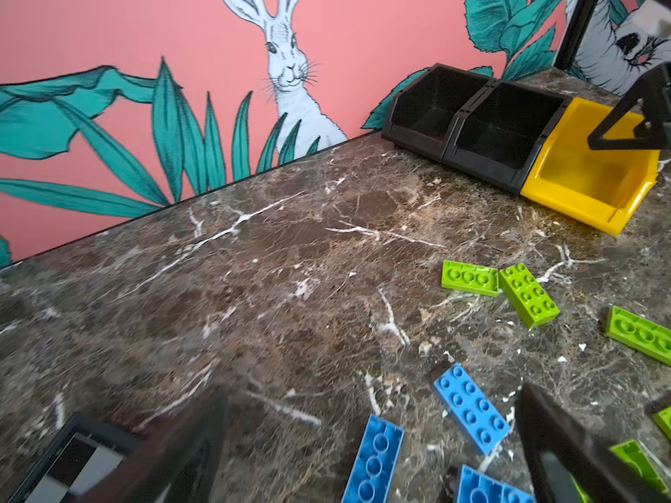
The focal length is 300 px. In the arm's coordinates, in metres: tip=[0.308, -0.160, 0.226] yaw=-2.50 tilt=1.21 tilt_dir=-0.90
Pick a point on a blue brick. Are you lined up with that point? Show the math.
Blue brick: at (369, 482)
Going straight down, the gripper lands at: (381, 474)
Error right in the image ≈ -0.010 m
Error up in the image ≈ -0.005 m
Image right, in the arm's axes = (cos(yaw), sin(yaw)) = (cos(-2.50), sin(-2.50)) = (-0.801, -0.598)
Image up, in the arm's axes = (-sin(yaw), cos(yaw)) = (0.598, -0.801)
Move = error right × image right + error up × image up = -0.010 × (-0.801, -0.598) + (-0.005) × (0.598, -0.801) = (0.005, 0.010) m
Target = tip + move = (0.308, -0.160) + (0.005, 0.010) = (0.313, -0.150) m
Distance to move = √(0.005² + 0.010²) = 0.011 m
Lined up (within 0.02 m)? 0.011 < 0.02, so yes
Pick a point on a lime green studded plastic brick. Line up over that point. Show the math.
Lime green studded plastic brick: at (631, 331)
Going straight down, the gripper lands at: (381, 474)
Error right in the image ≈ 0.262 m
Error up in the image ≈ 0.106 m
Image right, in the arm's axes = (cos(yaw), sin(yaw)) = (cos(-2.50), sin(-2.50)) = (-0.801, -0.598)
Image up, in the arm's axes = (-sin(yaw), cos(yaw)) = (0.598, -0.801)
Move = error right × image right + error up × image up = 0.262 × (-0.801, -0.598) + 0.106 × (0.598, -0.801) = (-0.146, -0.242) m
Target = tip + move = (0.308, -0.160) + (-0.146, -0.242) = (0.162, -0.402) m
Distance to move = √((-0.146)² + (-0.242)²) = 0.283 m
Lined up before moving (within 0.02 m)? 0.283 ≥ 0.02, so no
